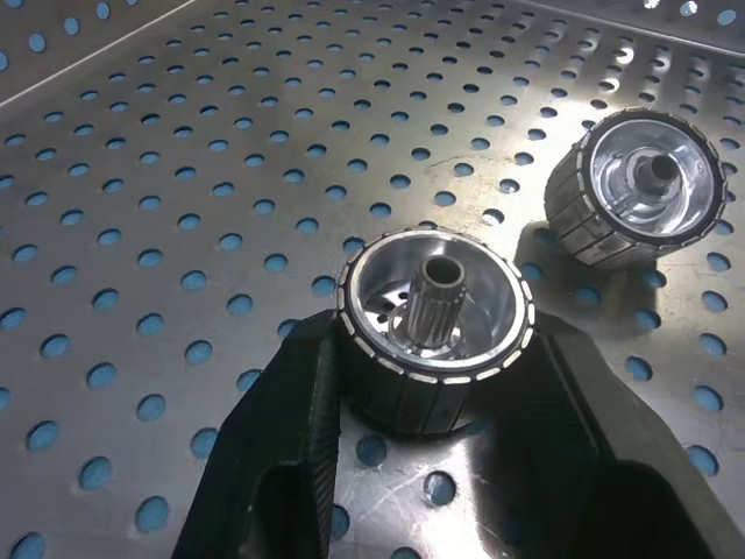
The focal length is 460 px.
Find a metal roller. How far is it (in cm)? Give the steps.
Pixel: (433, 331)
Edge pixels: (430, 229), (447, 431)
Size in pixels = sqrt((447 - 430)^2 + (431 - 229)^2) = 203 px
Real size: about 4.3 cm
Distance from the camera = focal length * real size / size in pixels = 460 * 4.3 / 203 = 9.7 cm
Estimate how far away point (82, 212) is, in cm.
13.4
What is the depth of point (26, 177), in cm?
14.2
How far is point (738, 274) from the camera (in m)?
0.125
